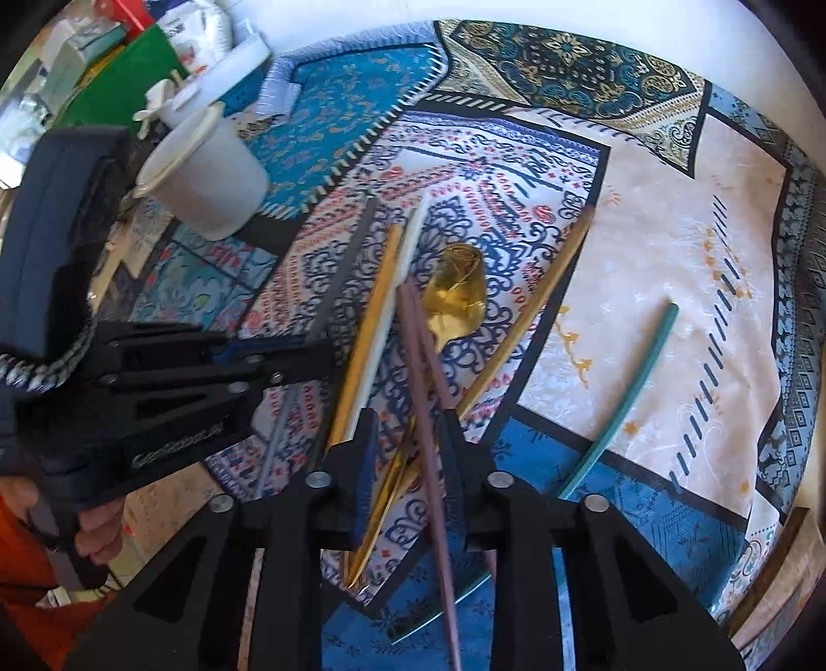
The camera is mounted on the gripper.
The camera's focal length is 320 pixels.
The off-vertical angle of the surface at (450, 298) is 74°.
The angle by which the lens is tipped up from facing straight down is 23°.
